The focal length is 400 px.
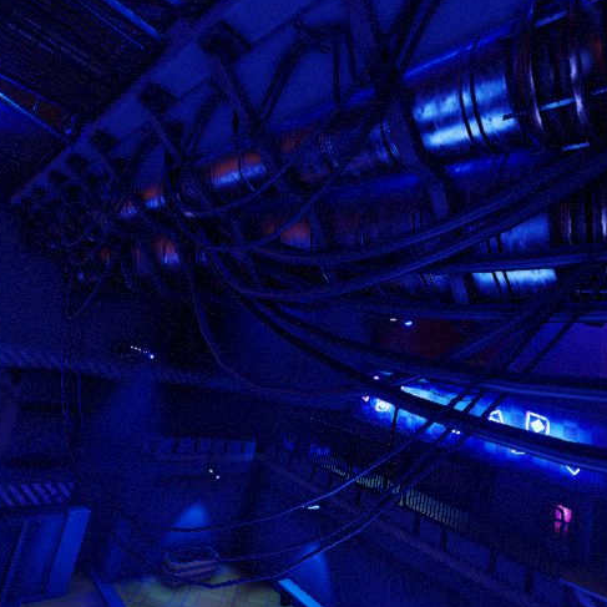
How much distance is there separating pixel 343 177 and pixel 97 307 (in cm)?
1329

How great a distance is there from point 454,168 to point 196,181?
3.09 metres

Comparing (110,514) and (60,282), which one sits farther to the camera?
(110,514)

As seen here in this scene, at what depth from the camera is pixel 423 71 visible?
2882 mm

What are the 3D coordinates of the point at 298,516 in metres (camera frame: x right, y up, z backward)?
(-0.23, -9.04, -17.88)

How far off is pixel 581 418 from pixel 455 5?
1887 centimetres

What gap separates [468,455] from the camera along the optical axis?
20675mm

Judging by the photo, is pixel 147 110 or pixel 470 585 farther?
pixel 470 585

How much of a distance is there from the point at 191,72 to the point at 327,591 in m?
18.0

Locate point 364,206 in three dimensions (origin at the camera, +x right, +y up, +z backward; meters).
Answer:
(0.68, 1.10, -4.37)

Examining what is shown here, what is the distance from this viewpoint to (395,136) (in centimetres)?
294

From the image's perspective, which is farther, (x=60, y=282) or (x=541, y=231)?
(x=60, y=282)

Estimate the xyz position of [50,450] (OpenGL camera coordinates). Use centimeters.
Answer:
(-911, -522, -1473)

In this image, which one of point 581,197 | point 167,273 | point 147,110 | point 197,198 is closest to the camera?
point 581,197

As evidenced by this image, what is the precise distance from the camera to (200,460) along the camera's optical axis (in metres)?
18.1

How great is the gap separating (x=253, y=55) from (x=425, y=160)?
6.81 feet

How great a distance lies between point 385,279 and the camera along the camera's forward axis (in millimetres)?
3519

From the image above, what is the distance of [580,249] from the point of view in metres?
2.70

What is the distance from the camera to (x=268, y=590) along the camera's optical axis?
17688mm

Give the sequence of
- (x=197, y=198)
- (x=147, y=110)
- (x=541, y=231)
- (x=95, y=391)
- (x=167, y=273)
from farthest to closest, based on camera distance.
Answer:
1. (x=95, y=391)
2. (x=167, y=273)
3. (x=197, y=198)
4. (x=147, y=110)
5. (x=541, y=231)

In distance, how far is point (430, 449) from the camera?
10.7 feet

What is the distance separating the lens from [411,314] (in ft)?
12.3

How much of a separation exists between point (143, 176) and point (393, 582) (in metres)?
15.0
